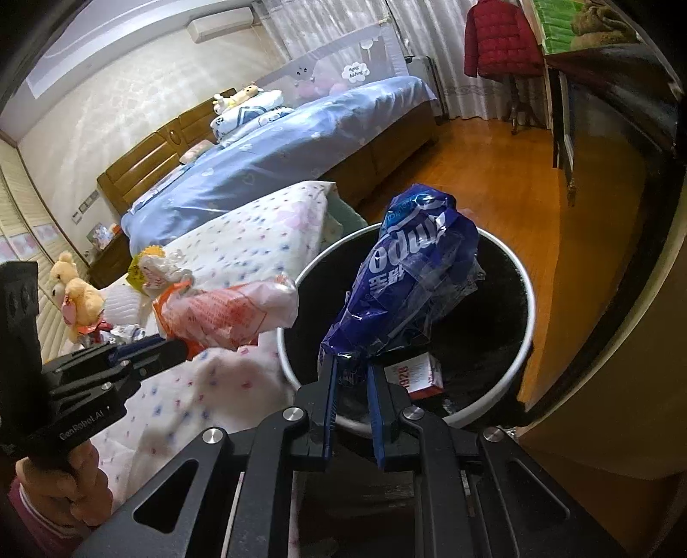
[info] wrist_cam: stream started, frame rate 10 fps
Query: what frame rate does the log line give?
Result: the log gives a frame rate of 10 fps.
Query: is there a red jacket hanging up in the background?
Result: yes, a red puffy jacket is hanging near the curtains.
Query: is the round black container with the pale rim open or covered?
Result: it's open at the top, with no lid on it.
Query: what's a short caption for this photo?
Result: grippers tidying up a bedroom
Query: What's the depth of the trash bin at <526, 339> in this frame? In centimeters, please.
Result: 13.6
